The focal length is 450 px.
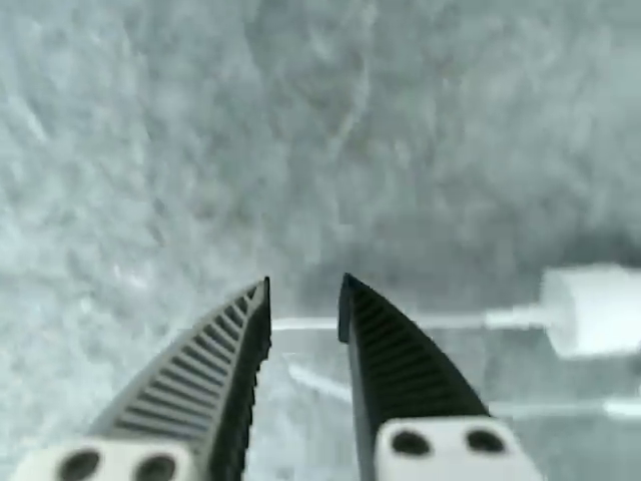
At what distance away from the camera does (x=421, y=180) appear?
116 millimetres

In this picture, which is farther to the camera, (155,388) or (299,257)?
(299,257)

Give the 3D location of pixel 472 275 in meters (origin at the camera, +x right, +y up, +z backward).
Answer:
(0.041, -0.008, -0.122)

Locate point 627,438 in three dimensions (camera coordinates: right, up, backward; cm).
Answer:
(9.3, -5.8, -13.5)

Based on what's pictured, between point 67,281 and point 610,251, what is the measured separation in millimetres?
148

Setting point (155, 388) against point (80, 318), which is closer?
point (155, 388)

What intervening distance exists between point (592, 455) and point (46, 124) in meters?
0.182

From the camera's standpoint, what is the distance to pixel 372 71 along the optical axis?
0.108 m

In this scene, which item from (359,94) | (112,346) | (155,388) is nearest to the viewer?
(155,388)

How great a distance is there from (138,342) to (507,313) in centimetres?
10.6

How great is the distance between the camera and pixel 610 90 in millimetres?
107

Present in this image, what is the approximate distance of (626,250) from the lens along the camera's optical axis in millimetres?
119

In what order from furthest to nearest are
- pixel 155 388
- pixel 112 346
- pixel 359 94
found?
pixel 112 346 > pixel 359 94 > pixel 155 388

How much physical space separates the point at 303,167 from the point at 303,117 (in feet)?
0.040

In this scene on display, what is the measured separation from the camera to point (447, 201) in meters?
0.117

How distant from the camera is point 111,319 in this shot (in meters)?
0.131

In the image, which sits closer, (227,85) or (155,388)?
(155,388)

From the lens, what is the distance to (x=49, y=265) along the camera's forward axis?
12.8 cm

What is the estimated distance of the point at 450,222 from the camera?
0.118 meters

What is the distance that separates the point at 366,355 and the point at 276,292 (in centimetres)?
3.7

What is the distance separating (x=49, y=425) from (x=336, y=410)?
0.092 m

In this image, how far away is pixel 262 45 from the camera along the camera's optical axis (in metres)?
0.108

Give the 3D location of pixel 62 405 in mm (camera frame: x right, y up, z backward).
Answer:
(-80, -50, -142)
